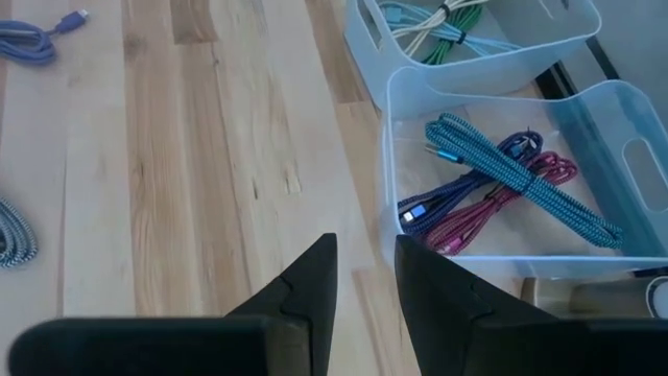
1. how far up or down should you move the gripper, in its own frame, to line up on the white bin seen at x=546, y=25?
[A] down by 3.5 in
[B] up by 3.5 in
B
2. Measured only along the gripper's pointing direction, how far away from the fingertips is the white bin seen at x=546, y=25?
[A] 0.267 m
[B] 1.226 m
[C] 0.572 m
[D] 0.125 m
A
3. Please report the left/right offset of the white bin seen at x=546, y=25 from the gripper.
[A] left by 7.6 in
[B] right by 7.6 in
B
